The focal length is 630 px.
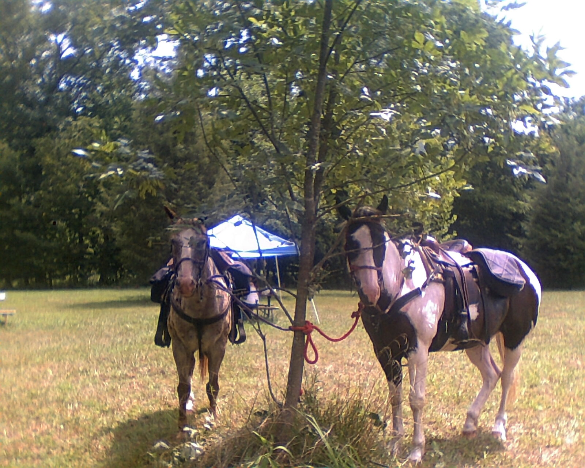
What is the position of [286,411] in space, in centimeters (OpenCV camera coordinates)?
(-4, 120, 429)

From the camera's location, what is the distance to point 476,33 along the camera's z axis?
3855mm

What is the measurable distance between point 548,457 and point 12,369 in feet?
25.5

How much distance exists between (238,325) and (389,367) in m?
2.00

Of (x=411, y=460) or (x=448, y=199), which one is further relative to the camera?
(x=448, y=199)

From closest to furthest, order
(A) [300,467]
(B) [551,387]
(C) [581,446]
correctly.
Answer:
1. (A) [300,467]
2. (C) [581,446]
3. (B) [551,387]

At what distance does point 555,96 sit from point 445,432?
306 cm

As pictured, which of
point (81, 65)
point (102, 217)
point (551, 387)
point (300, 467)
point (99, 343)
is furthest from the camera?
point (102, 217)

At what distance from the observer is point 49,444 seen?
5.70m

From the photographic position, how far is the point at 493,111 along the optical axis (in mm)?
3998

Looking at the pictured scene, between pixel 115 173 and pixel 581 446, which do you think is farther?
pixel 581 446

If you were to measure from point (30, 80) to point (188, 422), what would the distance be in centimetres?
2109

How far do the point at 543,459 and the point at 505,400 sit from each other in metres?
0.66

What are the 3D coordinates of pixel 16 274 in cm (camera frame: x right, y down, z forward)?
(-1342, 197, 3084)

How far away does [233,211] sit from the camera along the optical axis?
439 centimetres

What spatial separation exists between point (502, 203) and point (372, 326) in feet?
91.8

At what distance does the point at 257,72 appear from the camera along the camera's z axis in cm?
408

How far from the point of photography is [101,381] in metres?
8.59

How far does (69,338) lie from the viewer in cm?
1296

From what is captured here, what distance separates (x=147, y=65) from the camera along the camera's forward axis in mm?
4324

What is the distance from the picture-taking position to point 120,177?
13.8 feet

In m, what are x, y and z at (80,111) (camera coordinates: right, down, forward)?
(-6.33, -3.67, 18.98)

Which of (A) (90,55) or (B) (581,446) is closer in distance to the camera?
(B) (581,446)
